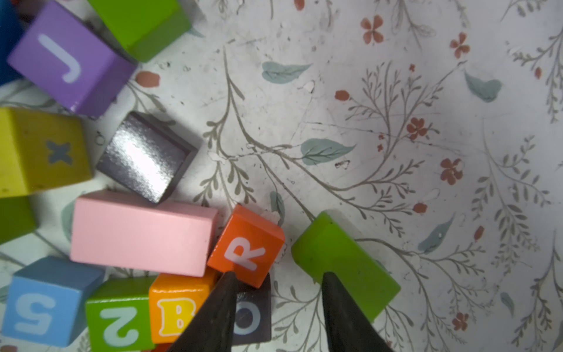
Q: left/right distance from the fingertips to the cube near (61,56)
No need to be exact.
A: 3in to the left
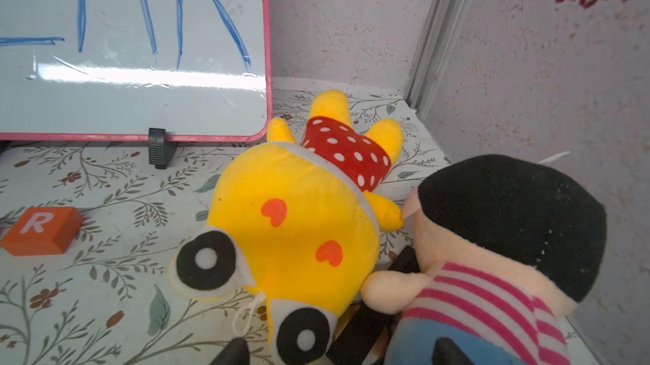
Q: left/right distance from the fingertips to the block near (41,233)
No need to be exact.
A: 8in to the left
